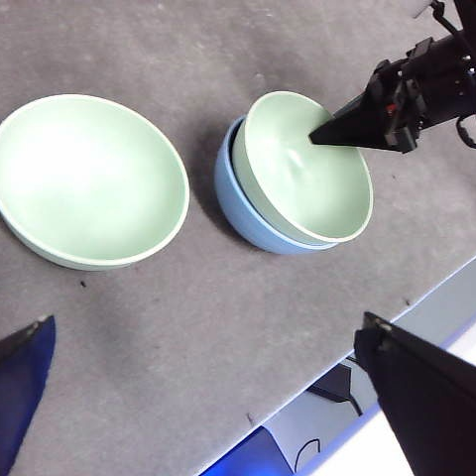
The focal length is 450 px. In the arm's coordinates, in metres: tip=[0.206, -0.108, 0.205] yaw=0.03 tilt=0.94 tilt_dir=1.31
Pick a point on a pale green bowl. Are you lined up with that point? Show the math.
Pale green bowl: pixel (87, 180)
Spot straight below the gripper: (98, 424)
Offset right in the picture ≈ -0.033 m
Offset up in the picture ≈ 0.179 m
Picture right, in the arm's axes = (cos(yaw), sin(yaw)) = (cos(0.03), sin(0.03)) = (1.000, 0.030)
Picture up, in the arm's axes = (-sin(yaw), cos(yaw)) = (-0.030, 1.000)
Move = offset right * picture right + offset up * picture up = -0.033 * (1.000, 0.030) + 0.179 * (-0.030, 1.000) = (-0.038, 0.178) m
New position = tip + move = (0.206, -0.108) + (-0.038, 0.178) = (0.168, 0.070) m
Length of the move = sqrt((-0.038)^2 + 0.178^2) = 0.182 m
Lined up (within 0.02 m)? 0.182 >= 0.02, so no
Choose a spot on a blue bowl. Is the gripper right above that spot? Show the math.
Blue bowl: pixel (239, 212)
Spot straight below the gripper: (98, 424)
Offset right in the picture ≈ 0.088 m
Offset up in the picture ≈ 0.157 m
Picture right, in the arm's axes = (cos(yaw), sin(yaw)) = (cos(0.03), sin(0.03)) = (1.000, 0.030)
Picture up, in the arm's axes = (-sin(yaw), cos(yaw)) = (-0.030, 1.000)
Move = offset right * picture right + offset up * picture up = 0.088 * (1.000, 0.030) + 0.157 * (-0.030, 1.000) = (0.083, 0.160) m
New position = tip + move = (0.206, -0.108) + (0.083, 0.160) = (0.289, 0.052) m
Length of the move = sqrt(0.083^2 + 0.160^2) = 0.180 m
Lined up (within 0.02 m)? 0.180 >= 0.02, so no
